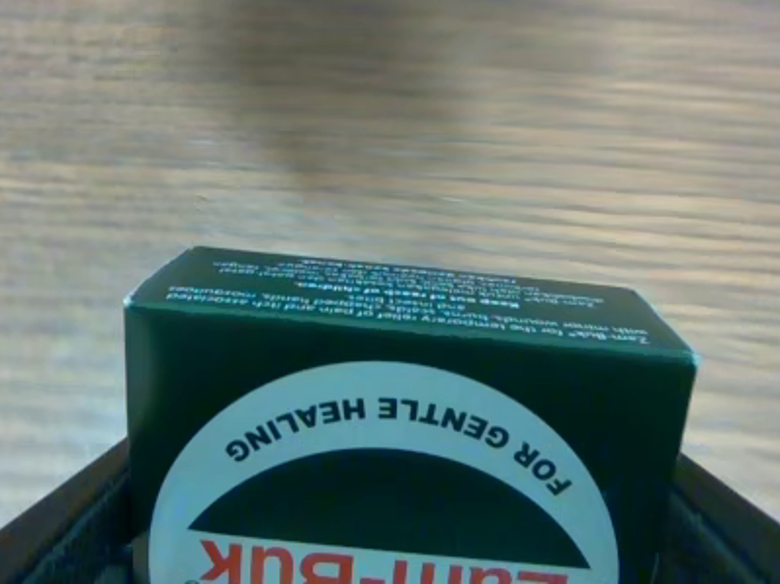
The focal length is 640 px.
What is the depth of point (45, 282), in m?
0.20
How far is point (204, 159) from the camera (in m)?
0.20
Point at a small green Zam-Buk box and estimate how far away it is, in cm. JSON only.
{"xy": [407, 420], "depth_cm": 7.0}
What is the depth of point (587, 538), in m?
0.07
